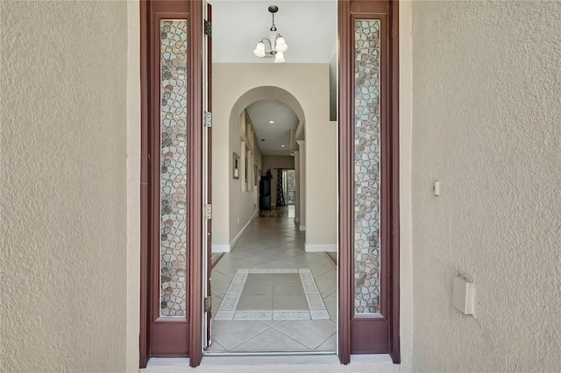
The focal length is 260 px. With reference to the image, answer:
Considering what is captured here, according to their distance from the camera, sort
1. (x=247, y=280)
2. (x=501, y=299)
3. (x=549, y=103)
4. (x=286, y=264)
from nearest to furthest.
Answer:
(x=549, y=103)
(x=501, y=299)
(x=247, y=280)
(x=286, y=264)

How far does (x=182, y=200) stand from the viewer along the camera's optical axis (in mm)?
1579

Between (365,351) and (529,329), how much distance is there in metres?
0.99

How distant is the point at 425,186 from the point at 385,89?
65cm

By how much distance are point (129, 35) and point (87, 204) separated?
973mm

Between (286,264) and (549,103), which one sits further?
(286,264)

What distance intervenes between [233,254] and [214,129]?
2.11m

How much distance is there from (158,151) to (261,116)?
6.13m

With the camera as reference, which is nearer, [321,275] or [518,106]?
[518,106]

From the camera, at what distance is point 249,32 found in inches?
137

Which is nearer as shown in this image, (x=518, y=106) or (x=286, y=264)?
(x=518, y=106)

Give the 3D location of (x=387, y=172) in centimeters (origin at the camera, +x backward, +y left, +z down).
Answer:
(-155, -64, -9)

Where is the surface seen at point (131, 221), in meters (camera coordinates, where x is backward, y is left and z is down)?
(-1.41, 0.82, 0.19)

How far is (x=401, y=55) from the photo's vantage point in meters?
1.45

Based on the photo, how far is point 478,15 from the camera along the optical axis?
2.99ft

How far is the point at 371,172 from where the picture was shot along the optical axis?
1593 millimetres

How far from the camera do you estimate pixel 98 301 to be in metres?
1.14

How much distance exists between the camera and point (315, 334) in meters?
1.82

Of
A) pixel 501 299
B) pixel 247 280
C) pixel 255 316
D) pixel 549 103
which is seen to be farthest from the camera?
pixel 247 280

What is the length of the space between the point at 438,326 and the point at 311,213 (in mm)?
3229

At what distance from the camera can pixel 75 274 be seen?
986 mm

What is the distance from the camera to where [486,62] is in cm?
87

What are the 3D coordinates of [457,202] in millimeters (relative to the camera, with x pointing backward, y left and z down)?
(-1033, -708, 65)
